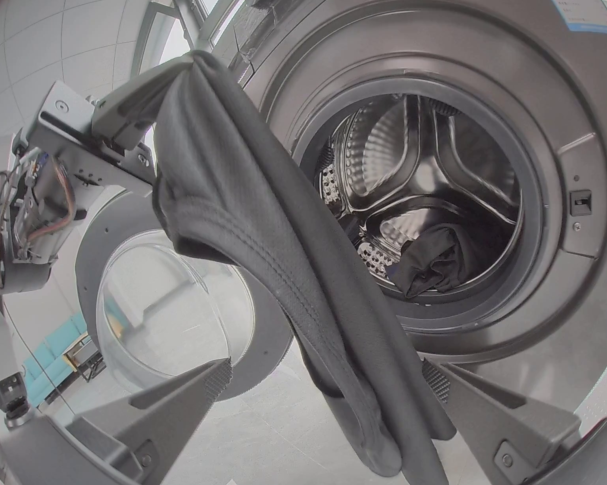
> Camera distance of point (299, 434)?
Roughly 41.7 cm from the viewpoint.
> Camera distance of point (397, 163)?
Roughly 42.5 cm from the viewpoint.
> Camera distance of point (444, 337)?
Roughly 22.6 cm from the viewpoint.
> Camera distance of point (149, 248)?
Roughly 28.3 cm from the viewpoint.
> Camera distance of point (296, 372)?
Roughly 64.7 cm from the viewpoint.
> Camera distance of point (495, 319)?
Roughly 16.5 cm from the viewpoint.
